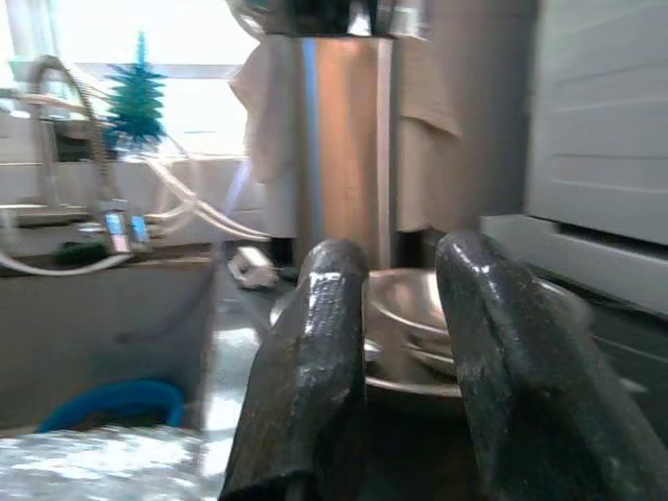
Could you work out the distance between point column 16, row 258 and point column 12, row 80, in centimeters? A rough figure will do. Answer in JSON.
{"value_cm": 22}
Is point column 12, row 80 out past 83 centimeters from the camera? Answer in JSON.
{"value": false}
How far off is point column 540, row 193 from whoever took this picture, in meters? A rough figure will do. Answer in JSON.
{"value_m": 0.54}
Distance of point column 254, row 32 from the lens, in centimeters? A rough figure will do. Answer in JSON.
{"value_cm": 49}
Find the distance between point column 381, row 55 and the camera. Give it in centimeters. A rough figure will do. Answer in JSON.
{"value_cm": 39}
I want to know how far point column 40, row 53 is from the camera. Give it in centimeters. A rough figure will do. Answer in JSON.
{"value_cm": 61}
